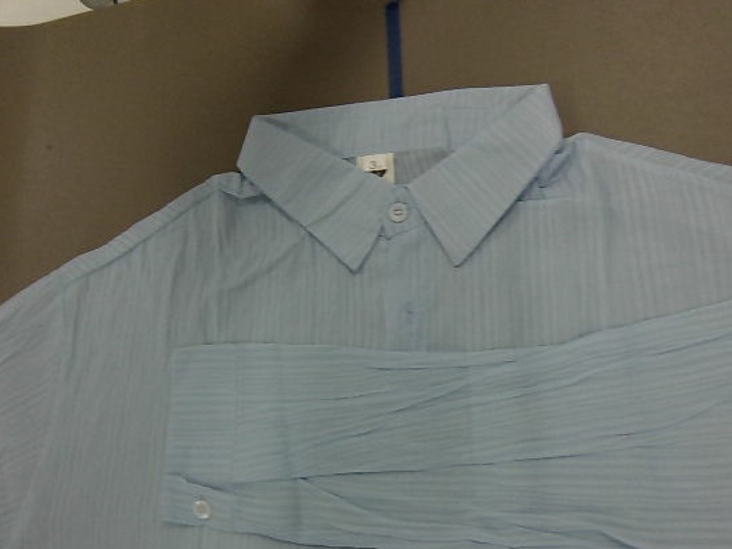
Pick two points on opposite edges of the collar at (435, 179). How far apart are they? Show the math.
Actual size ~ 17.7 cm
Edge pixels: (273, 201), (541, 166)
Size in the image = sqrt((541 - 273)**2 + (201 - 166)**2) = 270 px
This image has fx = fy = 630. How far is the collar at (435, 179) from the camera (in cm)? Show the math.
Depth = focal length * actual size / size in the image = 630 * 17.7 / 270 = 41.3 cm
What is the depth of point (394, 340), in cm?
39.0
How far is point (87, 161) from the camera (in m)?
0.47
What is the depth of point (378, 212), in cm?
40.8
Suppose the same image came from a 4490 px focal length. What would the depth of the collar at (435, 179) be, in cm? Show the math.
Depth = focal length * actual size / size in the image = 4490 * 17.7 / 270 = 294.3 cm
